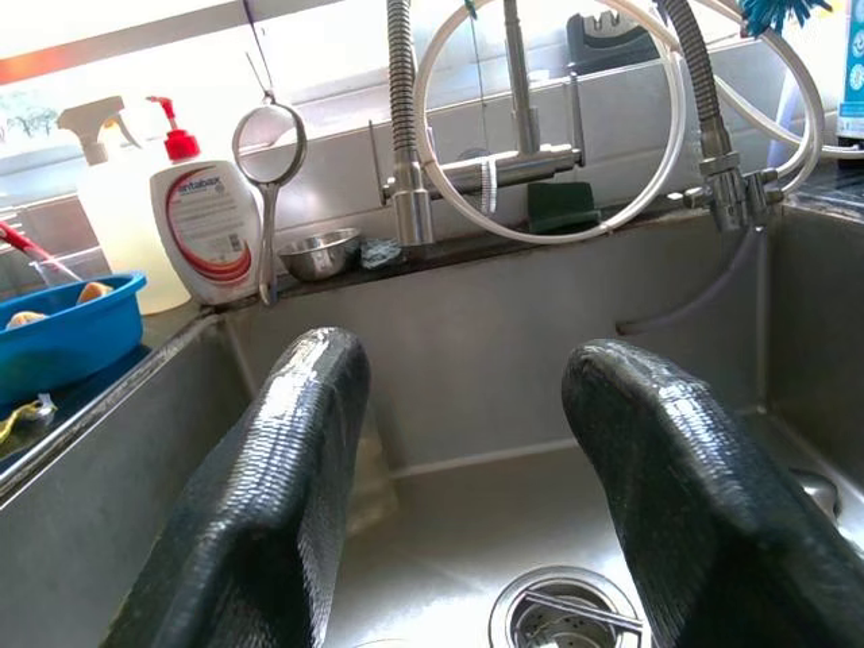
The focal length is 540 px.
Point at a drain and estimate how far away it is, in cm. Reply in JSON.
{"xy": [567, 606], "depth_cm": 40.5}
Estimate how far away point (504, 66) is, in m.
0.499
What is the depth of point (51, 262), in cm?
52.5
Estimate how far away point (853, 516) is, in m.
0.414
